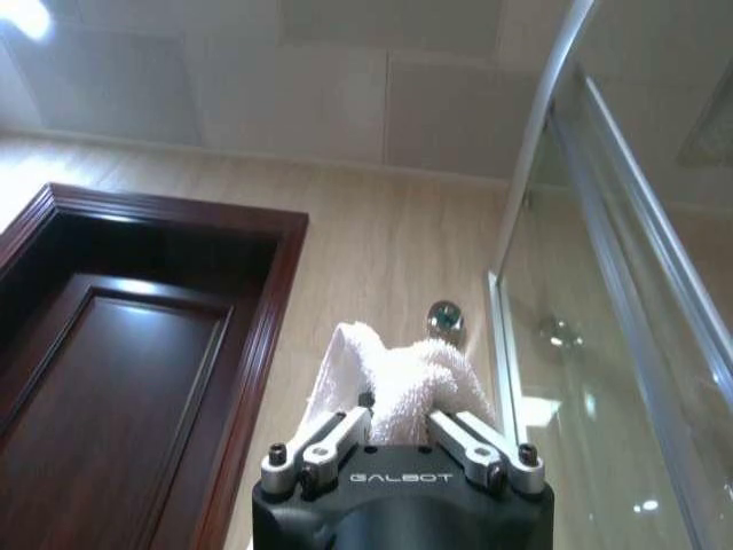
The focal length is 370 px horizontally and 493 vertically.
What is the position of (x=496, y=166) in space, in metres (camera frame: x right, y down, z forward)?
(0.397, -0.267, 1.170)

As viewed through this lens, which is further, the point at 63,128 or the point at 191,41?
the point at 63,128

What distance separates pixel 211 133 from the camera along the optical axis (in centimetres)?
124.2

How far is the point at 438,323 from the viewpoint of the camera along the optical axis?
2.878 ft

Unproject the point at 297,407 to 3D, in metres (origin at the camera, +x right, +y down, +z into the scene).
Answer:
(-0.153, 0.199, 0.772)

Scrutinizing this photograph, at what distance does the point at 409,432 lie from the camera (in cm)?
17.3

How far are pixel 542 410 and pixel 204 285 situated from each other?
921 millimetres

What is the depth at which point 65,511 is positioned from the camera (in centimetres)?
74.8

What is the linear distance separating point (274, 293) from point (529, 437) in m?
0.622

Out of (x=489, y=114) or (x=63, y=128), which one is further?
(x=63, y=128)

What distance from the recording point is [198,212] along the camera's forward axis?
1085 mm

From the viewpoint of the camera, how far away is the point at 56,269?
3.585 feet

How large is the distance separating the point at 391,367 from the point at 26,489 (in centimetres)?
97.2

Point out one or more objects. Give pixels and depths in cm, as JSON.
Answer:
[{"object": "towel", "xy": [395, 374], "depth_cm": 19.0}]

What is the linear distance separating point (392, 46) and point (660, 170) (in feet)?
2.765

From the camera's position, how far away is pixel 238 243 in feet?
3.502

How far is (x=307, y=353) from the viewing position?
2.786 feet

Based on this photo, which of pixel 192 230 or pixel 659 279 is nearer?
pixel 659 279
